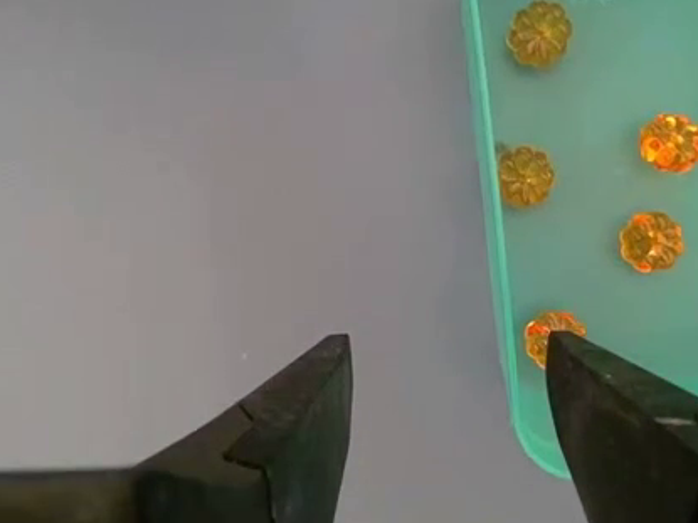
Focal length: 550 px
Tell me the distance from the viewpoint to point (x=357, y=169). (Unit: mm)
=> 218 mm.
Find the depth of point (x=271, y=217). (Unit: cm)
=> 22.2 cm.
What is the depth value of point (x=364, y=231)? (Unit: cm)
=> 21.7 cm.
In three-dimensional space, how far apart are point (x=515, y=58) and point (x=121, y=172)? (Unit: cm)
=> 16.3 cm.
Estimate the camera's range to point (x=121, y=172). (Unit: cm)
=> 23.0 cm.
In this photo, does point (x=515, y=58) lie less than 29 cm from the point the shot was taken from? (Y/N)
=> Y.
